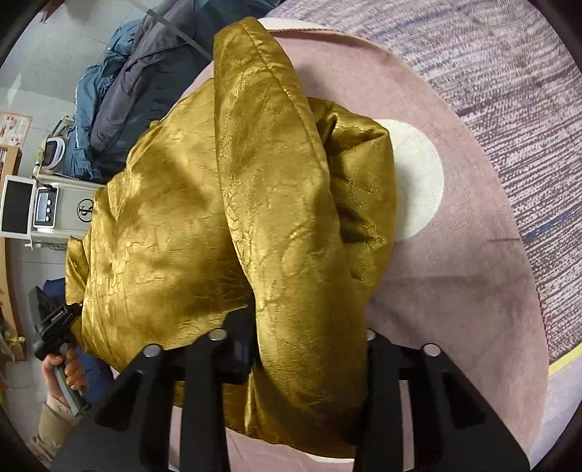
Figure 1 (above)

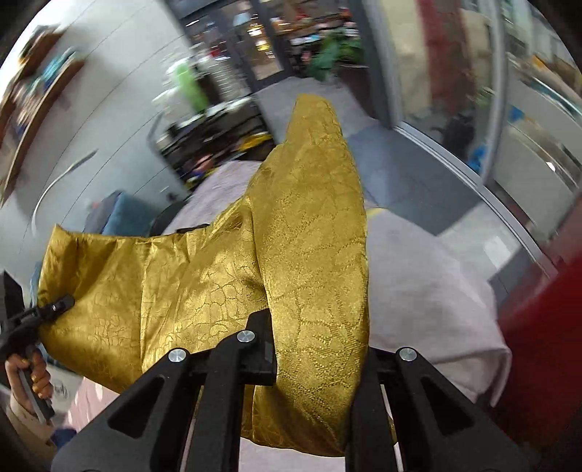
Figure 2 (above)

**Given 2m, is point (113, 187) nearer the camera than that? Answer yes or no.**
Yes

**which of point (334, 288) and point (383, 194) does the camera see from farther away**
point (383, 194)

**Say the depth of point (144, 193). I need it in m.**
1.173

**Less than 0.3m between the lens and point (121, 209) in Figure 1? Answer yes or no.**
Yes

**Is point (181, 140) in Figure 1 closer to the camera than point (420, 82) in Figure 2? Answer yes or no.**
Yes

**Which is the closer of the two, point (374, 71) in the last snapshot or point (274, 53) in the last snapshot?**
point (374, 71) in the last snapshot

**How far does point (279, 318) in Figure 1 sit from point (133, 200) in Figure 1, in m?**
0.144

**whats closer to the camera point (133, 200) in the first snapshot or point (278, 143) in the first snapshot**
point (278, 143) in the first snapshot

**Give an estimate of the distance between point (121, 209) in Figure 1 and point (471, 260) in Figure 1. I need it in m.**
0.233

